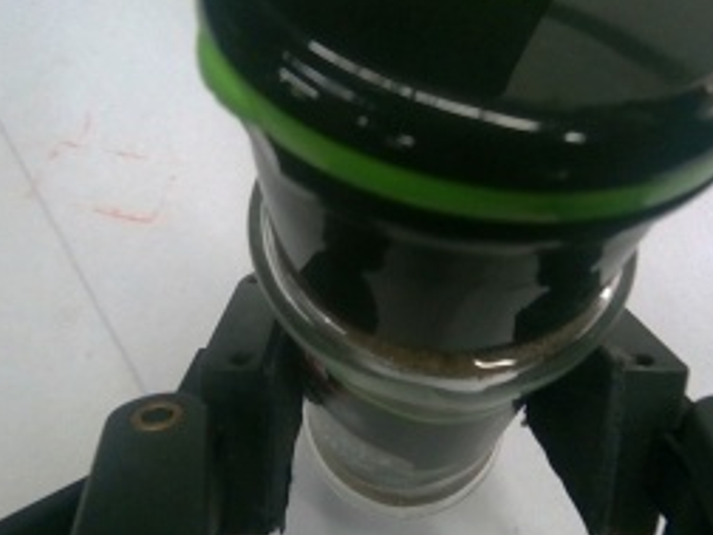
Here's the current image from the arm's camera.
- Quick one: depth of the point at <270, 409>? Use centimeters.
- 7.3 cm.
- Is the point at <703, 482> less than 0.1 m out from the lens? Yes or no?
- Yes.
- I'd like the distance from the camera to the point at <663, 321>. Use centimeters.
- 15.9 cm.
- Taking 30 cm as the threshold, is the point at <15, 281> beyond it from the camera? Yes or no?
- No.
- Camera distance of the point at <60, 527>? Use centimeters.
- 6.4 cm.
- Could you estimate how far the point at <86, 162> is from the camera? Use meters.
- 0.194 m.
